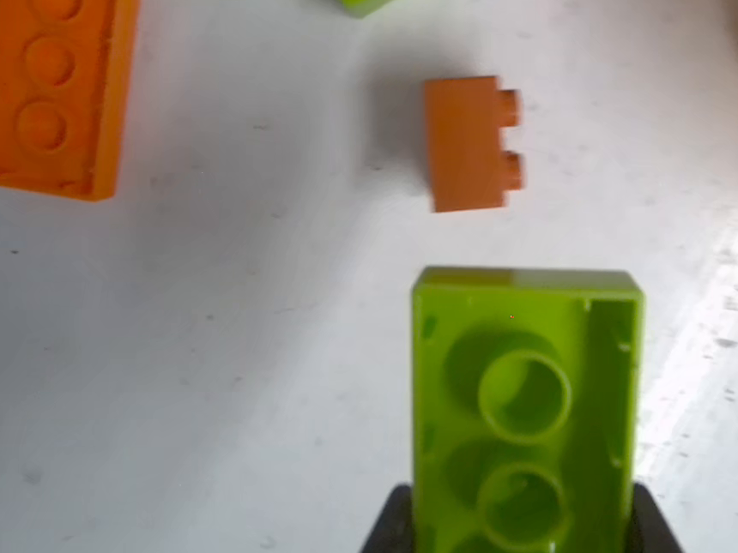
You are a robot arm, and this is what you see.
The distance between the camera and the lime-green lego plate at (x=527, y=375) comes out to 8.1 centimeters.
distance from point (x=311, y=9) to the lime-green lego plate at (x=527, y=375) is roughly 13.0 centimeters
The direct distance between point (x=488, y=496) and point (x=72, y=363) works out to 15.6 centimeters.
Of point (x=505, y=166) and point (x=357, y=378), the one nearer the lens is point (x=505, y=166).
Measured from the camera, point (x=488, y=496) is 8.4 centimeters away.
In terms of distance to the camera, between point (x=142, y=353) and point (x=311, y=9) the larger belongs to point (x=142, y=353).
